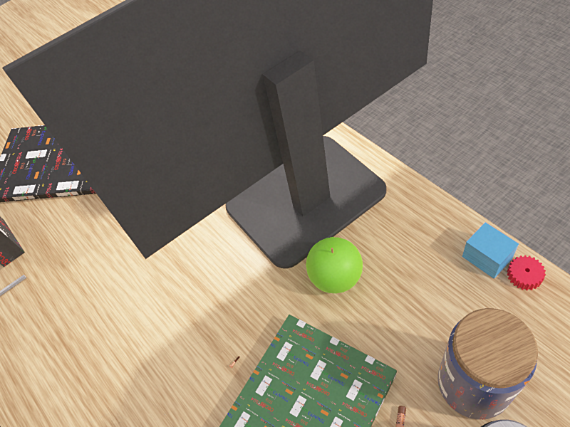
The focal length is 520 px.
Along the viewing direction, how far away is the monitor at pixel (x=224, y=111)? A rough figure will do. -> Roughly 24 inches.
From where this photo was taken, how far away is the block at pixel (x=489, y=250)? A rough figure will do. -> Roughly 27 inches.
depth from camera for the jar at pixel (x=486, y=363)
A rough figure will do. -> Roughly 21 inches.
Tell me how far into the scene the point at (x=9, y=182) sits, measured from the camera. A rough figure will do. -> Roughly 37 inches.
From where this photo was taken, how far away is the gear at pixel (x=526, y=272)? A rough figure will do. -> Roughly 27 inches.
